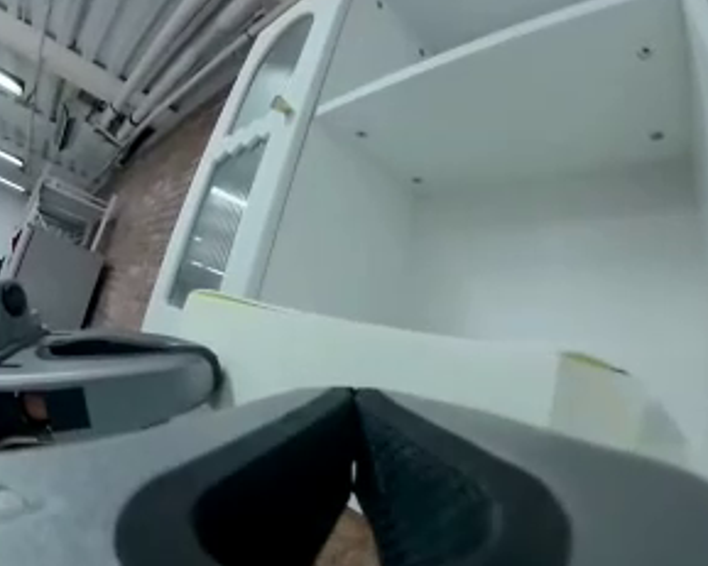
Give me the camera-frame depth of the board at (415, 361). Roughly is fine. Somewhere near 13cm.
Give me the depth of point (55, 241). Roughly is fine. Somewhere near 207cm.
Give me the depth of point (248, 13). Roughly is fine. Somewhere near 134cm.
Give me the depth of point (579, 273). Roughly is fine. Somewhere near 41cm.
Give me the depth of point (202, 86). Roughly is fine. Somewhere near 200cm.
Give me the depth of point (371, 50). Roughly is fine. Somewhere near 51cm.
